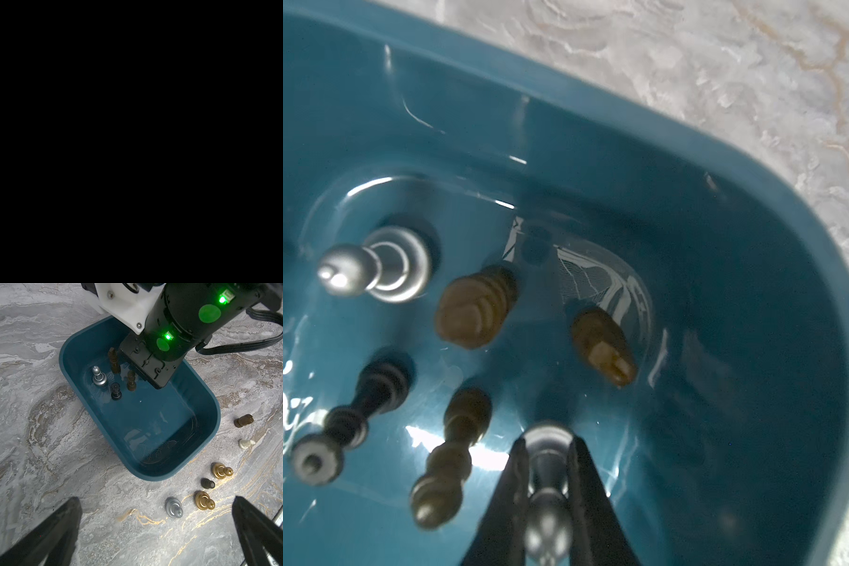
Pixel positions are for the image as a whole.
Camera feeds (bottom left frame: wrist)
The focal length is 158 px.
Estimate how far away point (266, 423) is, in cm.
31.5
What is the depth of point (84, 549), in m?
0.22
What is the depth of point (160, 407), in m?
0.29
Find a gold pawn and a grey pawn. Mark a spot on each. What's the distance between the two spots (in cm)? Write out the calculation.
Gold pawn: at (204, 500), depth ~ 24.7 cm
Grey pawn: at (174, 507), depth ~ 23.5 cm
Gap across the image ~ 4.9 cm
Depth gap = 24.7 - 23.5 = 1.2 cm
Distance = sqrt(gap across the image**2 + depth gap**2) = sqrt(4.9**2 + 1.2**2) = 5.0 cm
